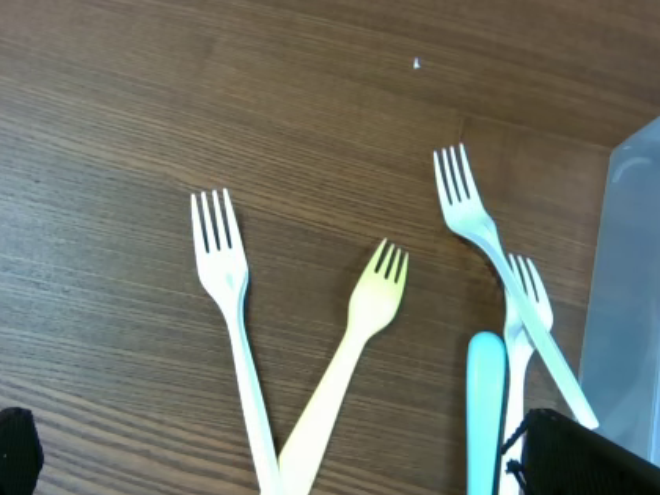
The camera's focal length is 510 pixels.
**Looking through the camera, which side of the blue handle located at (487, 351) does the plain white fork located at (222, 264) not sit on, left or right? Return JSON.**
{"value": "right"}

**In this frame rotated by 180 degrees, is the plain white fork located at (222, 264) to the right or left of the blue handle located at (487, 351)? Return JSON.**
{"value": "right"}

